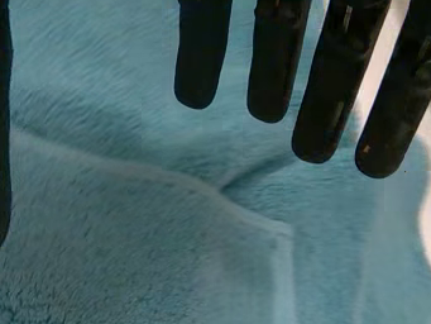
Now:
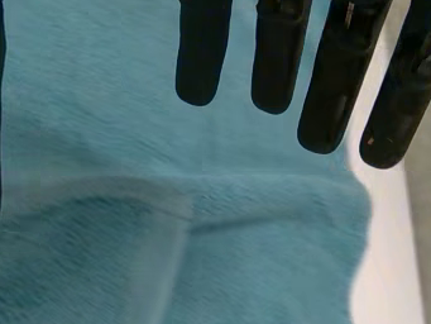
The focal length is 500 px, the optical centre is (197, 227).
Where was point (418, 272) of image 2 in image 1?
out of view
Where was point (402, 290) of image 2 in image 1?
out of view
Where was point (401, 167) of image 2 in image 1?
hidden
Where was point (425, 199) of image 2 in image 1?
out of view
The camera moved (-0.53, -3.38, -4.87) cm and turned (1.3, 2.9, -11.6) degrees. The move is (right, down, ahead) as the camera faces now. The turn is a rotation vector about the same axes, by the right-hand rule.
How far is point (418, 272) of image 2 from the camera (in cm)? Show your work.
In image 1: out of view, so can't triangulate
Depth ≈ 62.3 cm
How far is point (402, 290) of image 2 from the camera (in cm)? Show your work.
In image 1: out of view, so can't triangulate
Depth ≈ 56.9 cm
